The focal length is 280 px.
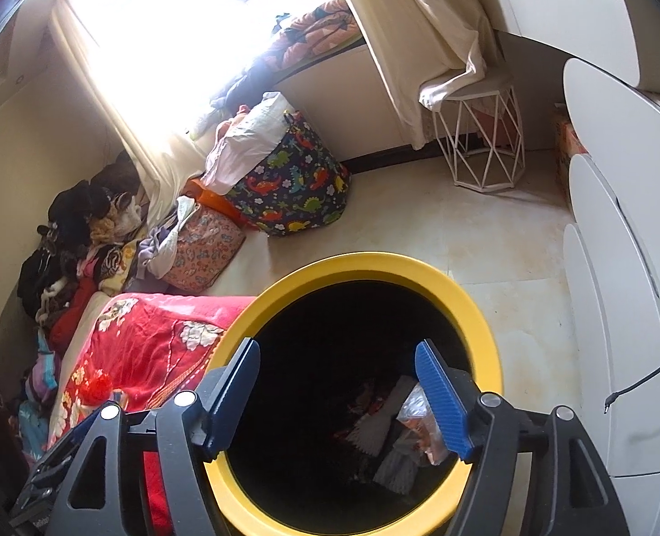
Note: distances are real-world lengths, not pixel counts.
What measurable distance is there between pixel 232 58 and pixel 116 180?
110.7 centimetres

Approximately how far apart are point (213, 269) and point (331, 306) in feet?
4.401

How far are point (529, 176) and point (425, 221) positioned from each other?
1.638 feet

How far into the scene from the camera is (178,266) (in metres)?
1.335

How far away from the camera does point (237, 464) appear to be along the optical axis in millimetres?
202

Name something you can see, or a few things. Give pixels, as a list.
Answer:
- white curved cabinet (621, 257)

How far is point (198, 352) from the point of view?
0.317 m

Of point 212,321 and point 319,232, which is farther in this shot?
point 319,232

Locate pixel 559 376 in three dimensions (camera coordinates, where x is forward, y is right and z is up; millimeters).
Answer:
(449, 539, -254)

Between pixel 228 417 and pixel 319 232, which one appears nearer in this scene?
pixel 228 417

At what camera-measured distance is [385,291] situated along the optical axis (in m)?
0.257

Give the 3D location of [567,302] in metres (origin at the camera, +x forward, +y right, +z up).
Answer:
(0.538, 0.632, -0.089)

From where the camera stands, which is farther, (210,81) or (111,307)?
(210,81)

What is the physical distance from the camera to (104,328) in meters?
0.593

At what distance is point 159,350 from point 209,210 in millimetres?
1317

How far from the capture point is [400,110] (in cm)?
92.4

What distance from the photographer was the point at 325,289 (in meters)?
0.287

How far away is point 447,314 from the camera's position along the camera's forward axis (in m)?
0.195
